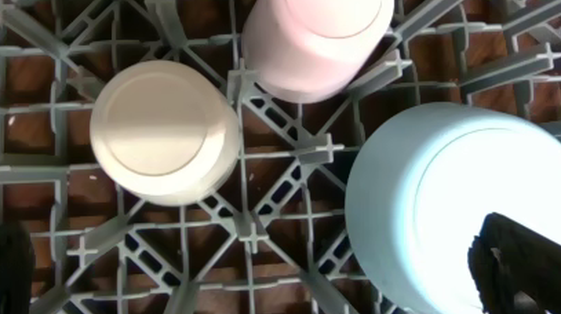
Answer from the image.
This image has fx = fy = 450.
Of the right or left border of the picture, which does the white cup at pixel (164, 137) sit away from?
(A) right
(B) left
A
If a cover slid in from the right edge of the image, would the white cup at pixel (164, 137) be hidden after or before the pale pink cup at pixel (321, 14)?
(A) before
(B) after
B
